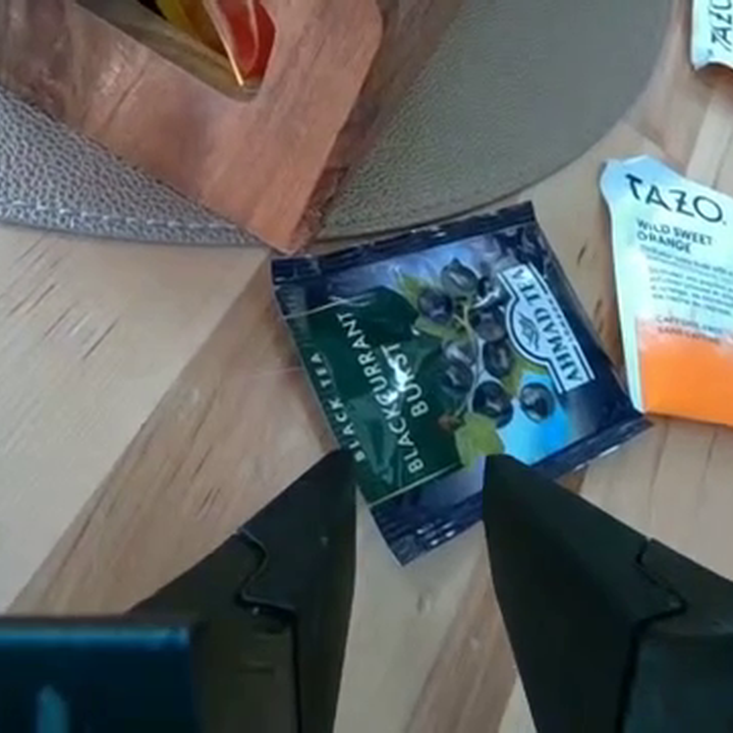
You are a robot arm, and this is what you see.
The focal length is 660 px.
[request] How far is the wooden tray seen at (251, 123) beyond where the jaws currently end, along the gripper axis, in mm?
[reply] 28 mm
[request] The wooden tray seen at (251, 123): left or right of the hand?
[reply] left
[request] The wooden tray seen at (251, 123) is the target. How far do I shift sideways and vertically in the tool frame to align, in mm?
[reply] 32 mm left and 57 mm up
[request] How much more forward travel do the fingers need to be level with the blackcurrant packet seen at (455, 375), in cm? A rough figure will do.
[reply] 4 cm
